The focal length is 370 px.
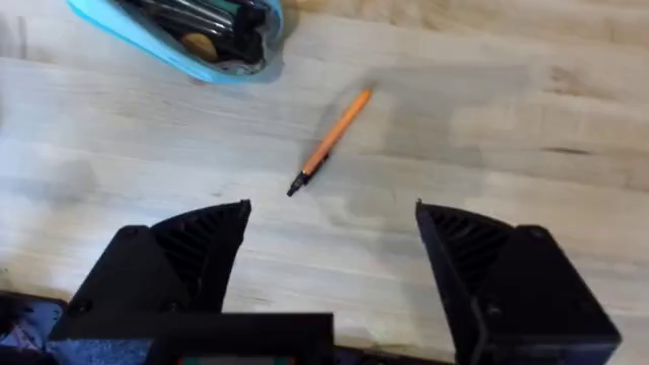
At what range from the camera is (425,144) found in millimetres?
405

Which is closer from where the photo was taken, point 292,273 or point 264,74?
point 264,74

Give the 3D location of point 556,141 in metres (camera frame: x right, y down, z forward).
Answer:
(0.243, -0.038, 0.397)

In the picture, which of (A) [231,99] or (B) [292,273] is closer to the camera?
(A) [231,99]

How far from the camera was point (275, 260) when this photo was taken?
441 mm

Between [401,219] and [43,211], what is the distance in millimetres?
426

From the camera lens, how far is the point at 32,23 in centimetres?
40.3

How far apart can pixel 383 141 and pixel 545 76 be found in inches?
7.01

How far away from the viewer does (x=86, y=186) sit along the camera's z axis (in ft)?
1.428

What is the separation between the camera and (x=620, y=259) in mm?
418

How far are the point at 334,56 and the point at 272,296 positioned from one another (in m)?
0.289

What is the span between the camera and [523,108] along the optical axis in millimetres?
392

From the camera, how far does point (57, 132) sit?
0.424 meters

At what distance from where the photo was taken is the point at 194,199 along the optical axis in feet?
1.413

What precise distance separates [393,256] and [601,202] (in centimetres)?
23.4

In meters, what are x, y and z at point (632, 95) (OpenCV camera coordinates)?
(0.314, -0.084, 0.383)

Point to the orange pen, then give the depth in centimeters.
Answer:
(330, 141), 40.1 centimeters

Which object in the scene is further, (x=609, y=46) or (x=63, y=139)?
(x=63, y=139)
